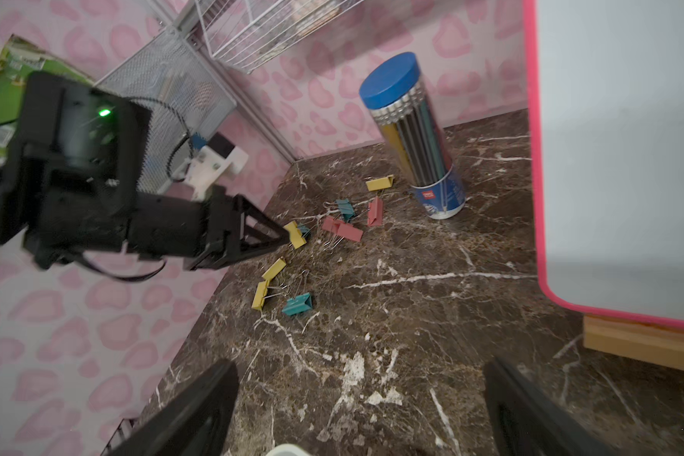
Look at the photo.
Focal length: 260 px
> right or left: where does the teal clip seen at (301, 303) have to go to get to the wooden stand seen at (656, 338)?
right
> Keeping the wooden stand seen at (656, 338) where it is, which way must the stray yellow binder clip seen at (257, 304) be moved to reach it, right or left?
right
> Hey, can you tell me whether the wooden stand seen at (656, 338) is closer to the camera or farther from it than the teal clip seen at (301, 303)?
closer
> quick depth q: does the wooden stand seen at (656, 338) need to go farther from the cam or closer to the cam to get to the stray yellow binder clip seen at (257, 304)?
farther
